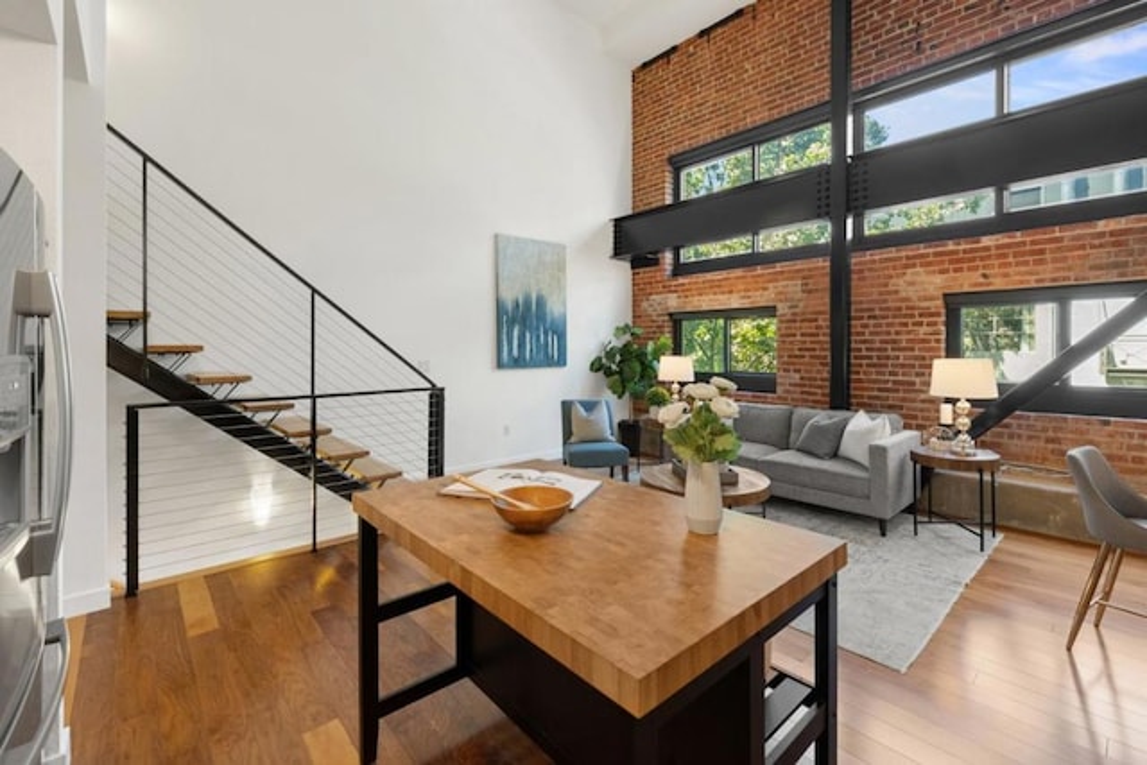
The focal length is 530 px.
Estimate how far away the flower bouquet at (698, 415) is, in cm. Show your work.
Opposite edges: (713, 377), (713, 463)
Real span ≈ 22.1 cm
Span in the image = 463 - 377 = 86 px
Distance from the camera = focal length × real span / span in the image = 530 × 22.1 / 86 = 136.2 cm
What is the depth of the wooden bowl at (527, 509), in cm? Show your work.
Opposite edges: (491, 503), (572, 502)
Real span ≈ 20.2 cm
Span in the image = √((572 - 491)² + (503 - 502)²) = 81 px
Distance from the camera = focal length × real span / span in the image = 530 × 20.2 / 81 = 132.2 cm
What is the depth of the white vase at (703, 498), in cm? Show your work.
Opposite edges: (705, 462), (704, 535)
Real span ≈ 18.4 cm
Span in the image = √((705 - 704)² + (535 - 462)²) = 73 px
Distance from the camera = focal length × real span / span in the image = 530 × 18.4 / 73 = 133.6 cm
